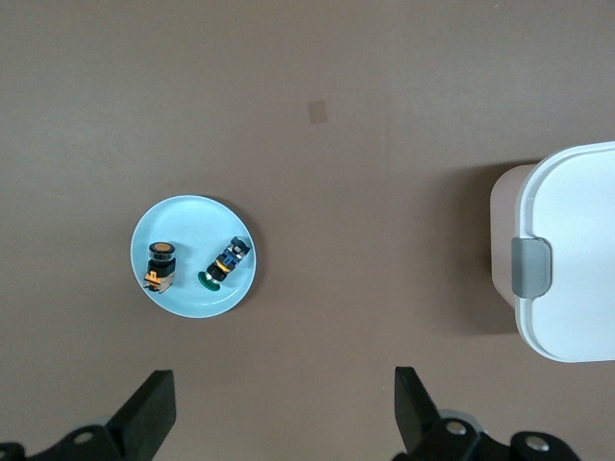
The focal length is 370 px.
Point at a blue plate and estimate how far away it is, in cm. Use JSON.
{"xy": [195, 223], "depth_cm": 54.5}
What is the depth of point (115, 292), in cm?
57.6
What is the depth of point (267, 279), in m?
0.56
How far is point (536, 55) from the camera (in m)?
0.48
